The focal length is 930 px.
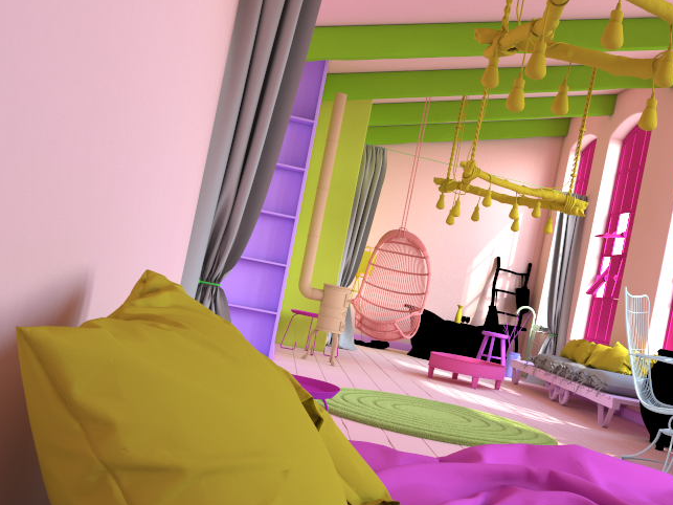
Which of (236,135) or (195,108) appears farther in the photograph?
(236,135)

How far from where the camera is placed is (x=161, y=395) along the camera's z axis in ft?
4.13

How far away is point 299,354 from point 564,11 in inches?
180

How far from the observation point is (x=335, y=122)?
984cm

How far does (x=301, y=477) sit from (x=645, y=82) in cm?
1008

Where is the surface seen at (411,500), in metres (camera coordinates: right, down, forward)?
(0.19, 0.63, 2.33)

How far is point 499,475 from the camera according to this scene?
2579 mm

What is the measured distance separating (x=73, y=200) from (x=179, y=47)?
114cm

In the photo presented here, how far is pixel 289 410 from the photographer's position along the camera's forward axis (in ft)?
5.09

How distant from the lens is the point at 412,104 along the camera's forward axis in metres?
12.4

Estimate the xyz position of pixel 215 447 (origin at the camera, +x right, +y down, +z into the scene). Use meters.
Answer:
(-0.17, 0.27, 1.30)

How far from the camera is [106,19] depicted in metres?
1.87

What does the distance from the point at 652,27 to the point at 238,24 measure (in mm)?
5305

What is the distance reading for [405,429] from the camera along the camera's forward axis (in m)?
5.88

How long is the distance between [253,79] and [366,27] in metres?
4.07

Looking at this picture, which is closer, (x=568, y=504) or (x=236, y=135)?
(x=568, y=504)

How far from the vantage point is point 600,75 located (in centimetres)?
1052

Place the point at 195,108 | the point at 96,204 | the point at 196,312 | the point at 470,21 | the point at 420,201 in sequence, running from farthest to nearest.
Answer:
the point at 420,201, the point at 470,21, the point at 195,108, the point at 96,204, the point at 196,312

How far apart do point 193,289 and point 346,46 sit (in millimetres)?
4502

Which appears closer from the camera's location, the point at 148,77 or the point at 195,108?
the point at 148,77

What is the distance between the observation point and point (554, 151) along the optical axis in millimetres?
14780

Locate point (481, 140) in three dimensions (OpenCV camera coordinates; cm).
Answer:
(231, -177, 1471)

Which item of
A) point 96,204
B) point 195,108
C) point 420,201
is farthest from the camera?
point 420,201
